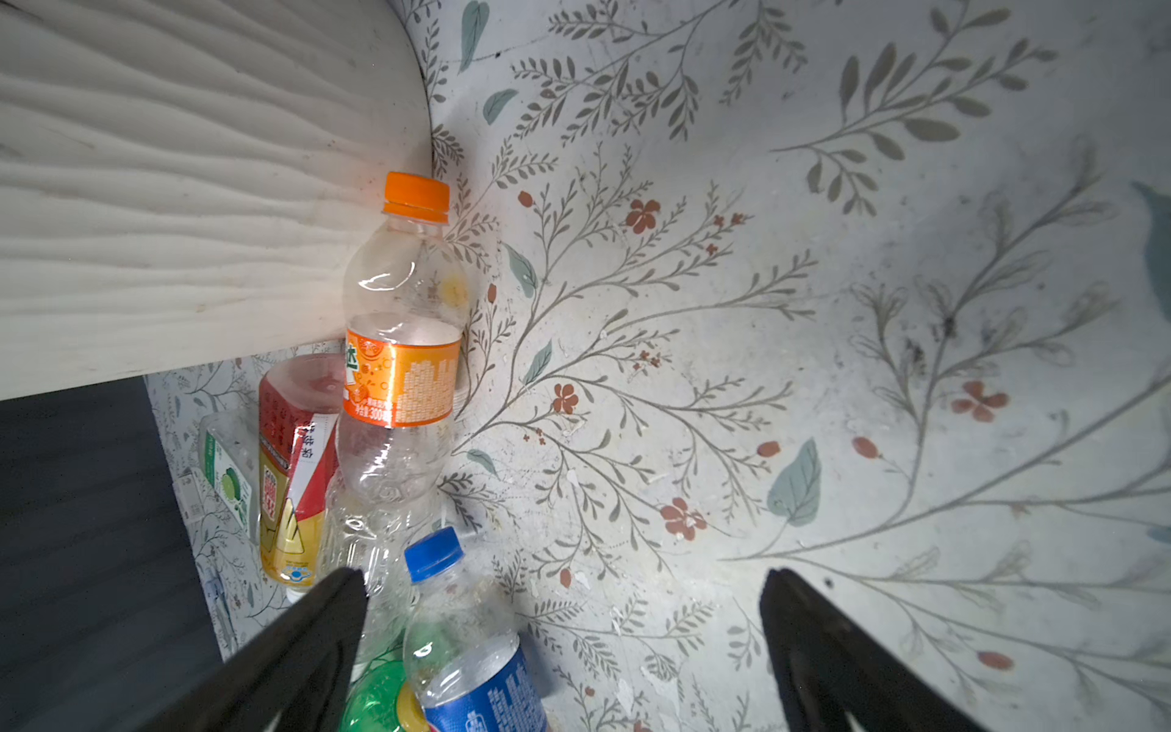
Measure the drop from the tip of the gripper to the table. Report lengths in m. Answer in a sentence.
The drop is 0.101 m.
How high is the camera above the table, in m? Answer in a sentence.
The camera is at 0.172 m.
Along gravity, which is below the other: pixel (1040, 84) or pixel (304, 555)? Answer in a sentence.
It's pixel (1040, 84).
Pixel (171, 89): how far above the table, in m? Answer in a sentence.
Its height is 0.116 m.
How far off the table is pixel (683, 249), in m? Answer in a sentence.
Its height is 0.000 m.
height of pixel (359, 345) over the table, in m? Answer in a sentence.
It's 0.059 m up.
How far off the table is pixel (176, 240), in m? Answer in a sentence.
Its height is 0.116 m.
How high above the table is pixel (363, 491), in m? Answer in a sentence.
Its height is 0.055 m.
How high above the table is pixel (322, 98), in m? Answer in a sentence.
It's 0.064 m up.
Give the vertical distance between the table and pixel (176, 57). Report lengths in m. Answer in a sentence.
It's 0.114 m up.
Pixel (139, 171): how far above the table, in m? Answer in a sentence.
It's 0.126 m up.
